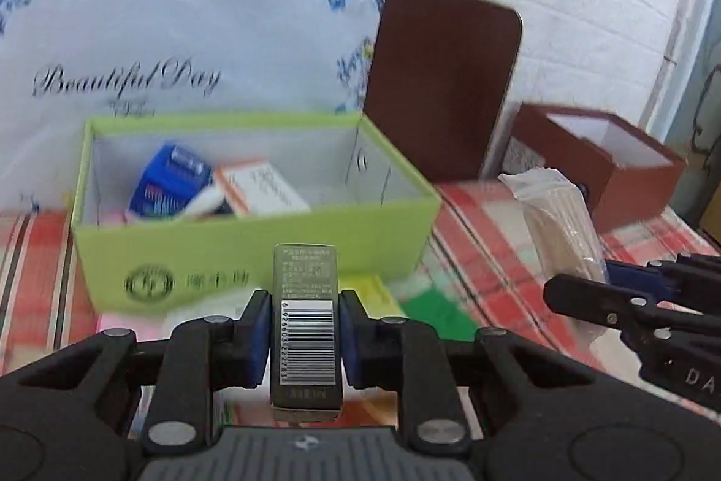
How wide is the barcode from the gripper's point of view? 16mm
